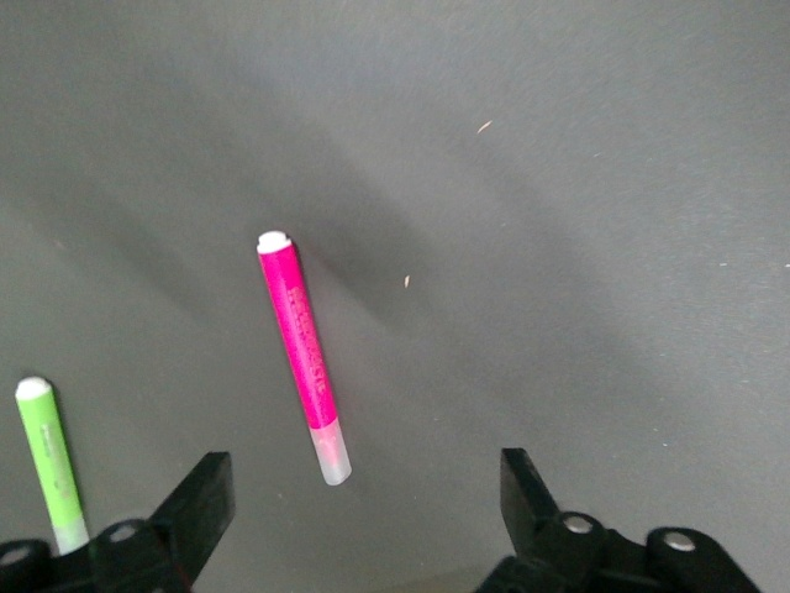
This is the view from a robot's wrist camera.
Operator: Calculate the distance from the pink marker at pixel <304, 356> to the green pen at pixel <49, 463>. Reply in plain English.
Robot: Taking depth into account, the pink marker at pixel <304, 356> and the green pen at pixel <49, 463> are 6.9 inches apart.
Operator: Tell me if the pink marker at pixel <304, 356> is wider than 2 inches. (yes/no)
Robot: No.
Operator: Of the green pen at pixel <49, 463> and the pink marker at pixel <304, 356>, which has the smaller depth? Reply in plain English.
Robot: Of the green pen at pixel <49, 463> and the pink marker at pixel <304, 356>, the shallower in depth is the pink marker.
